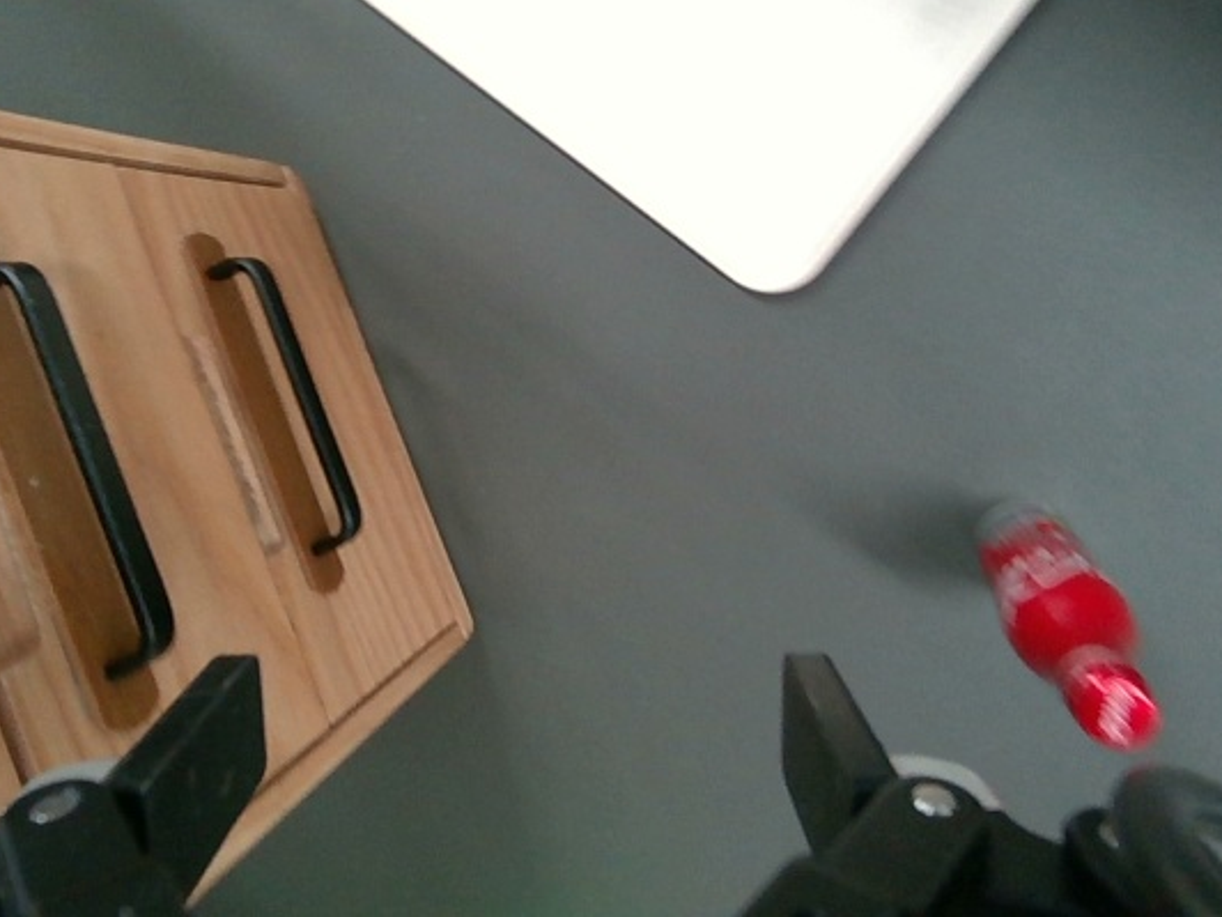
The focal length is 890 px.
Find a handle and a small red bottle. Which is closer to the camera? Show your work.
Handle: at (106, 486), depth: about 33.3 cm
Small red bottle: at (1066, 619), depth: about 37.6 cm
Compare the depths: 33.3 < 37.6
Answer: handle
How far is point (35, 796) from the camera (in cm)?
9.9
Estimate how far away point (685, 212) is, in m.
0.526
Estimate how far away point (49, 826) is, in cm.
9.4
